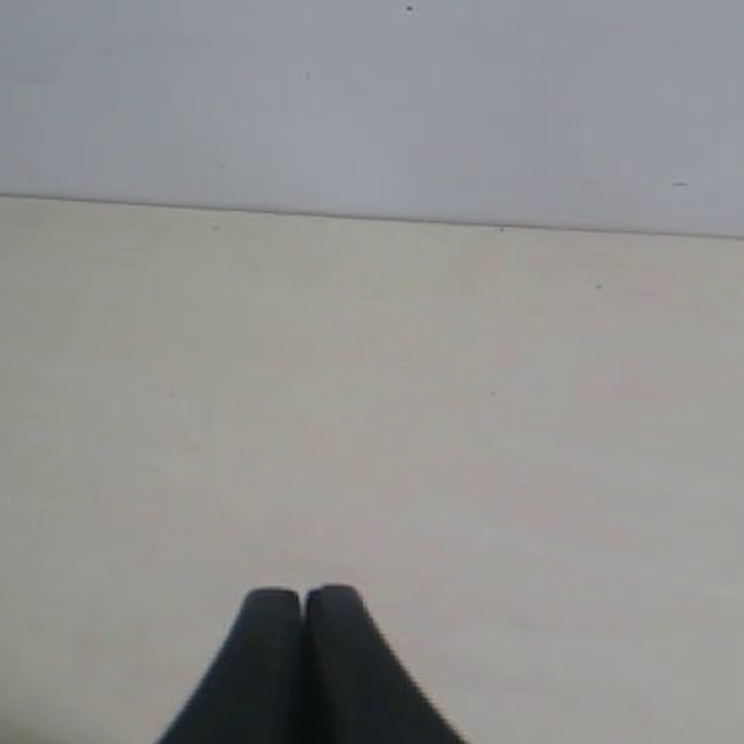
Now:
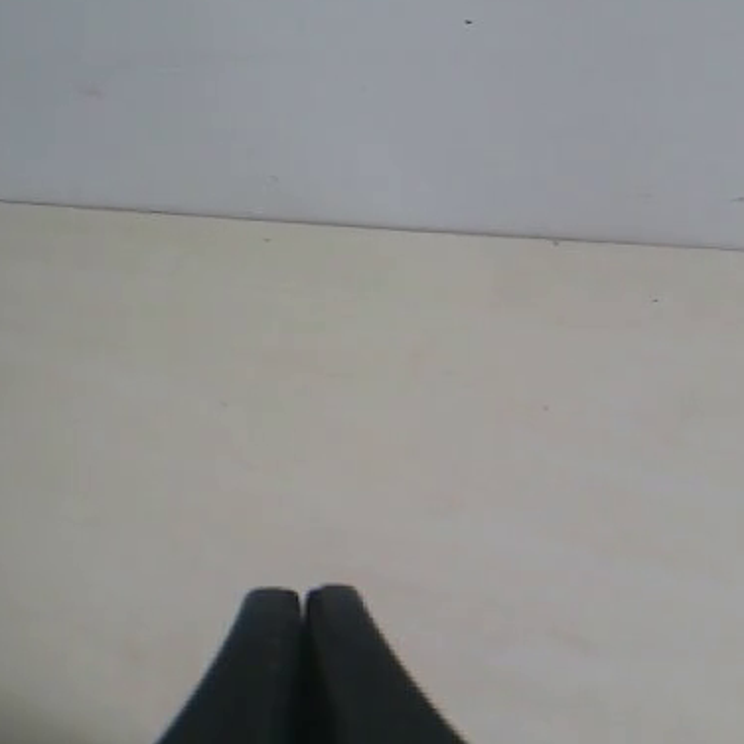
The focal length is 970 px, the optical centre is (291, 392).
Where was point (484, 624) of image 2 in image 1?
[435, 614]
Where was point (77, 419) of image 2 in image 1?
[30, 414]
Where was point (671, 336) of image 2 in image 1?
[618, 328]
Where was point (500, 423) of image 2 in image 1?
[451, 415]
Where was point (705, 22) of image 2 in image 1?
[646, 17]
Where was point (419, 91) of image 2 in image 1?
[369, 84]
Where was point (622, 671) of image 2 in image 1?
[570, 658]
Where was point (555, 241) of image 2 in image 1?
[505, 235]
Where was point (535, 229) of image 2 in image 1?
[486, 223]
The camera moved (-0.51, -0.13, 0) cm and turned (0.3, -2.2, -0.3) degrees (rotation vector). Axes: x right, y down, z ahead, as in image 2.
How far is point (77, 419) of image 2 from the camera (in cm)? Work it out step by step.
In image 1: (30, 414)
Lens distortion: small
Corrected for the turn = (30, 414) rotated by (-0.3, 2.2, 0.3) degrees = (69, 418)
Disparity in x = 69 - 77 = -8 px, too small to triangulate
Depth by eye ≈ 64.3 cm
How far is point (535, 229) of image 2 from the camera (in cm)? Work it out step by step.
In image 1: (486, 223)
Lens distortion: small
Corrected for the turn = (486, 223) rotated by (-0.3, 2.2, 0.3) degrees = (526, 228)
Disparity in x = 526 - 535 = -9 px, too small to triangulate
Depth by eye ≈ 53.7 cm
